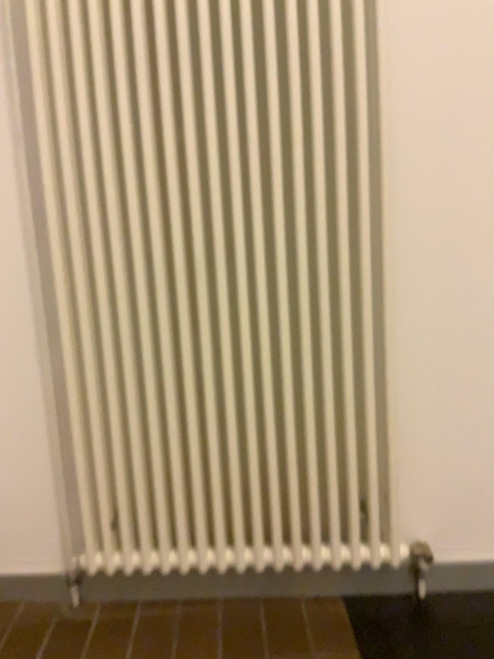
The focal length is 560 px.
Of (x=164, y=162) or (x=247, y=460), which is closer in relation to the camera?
(x=164, y=162)

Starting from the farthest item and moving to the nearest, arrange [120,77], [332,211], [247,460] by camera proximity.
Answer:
[247,460]
[332,211]
[120,77]

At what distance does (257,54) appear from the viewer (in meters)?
1.17

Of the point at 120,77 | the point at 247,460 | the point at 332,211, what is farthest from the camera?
the point at 247,460

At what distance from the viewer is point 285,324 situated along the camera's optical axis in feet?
4.14

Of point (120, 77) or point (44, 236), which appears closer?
point (120, 77)

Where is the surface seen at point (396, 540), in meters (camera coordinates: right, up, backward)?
(0.38, -0.55, -1.40)

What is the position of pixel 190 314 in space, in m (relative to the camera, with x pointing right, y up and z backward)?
(-0.13, 0.02, -1.33)

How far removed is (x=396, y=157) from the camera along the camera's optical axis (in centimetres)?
128

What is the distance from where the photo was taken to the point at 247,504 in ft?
4.70

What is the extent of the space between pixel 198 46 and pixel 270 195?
35 centimetres

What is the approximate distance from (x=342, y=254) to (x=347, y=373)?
27 cm

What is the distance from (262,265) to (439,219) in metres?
0.43

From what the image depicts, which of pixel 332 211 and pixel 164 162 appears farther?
pixel 332 211

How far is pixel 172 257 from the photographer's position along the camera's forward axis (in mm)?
1291

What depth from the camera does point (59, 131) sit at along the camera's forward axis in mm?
1250

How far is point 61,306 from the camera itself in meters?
1.36

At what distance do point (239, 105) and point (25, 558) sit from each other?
1.28 metres

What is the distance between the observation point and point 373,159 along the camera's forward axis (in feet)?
4.10

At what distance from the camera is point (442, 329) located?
1.34 m

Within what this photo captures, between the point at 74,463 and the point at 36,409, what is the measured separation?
0.17 m

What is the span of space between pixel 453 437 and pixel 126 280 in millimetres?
883

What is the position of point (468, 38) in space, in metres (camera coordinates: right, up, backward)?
(0.49, 0.63, -1.24)
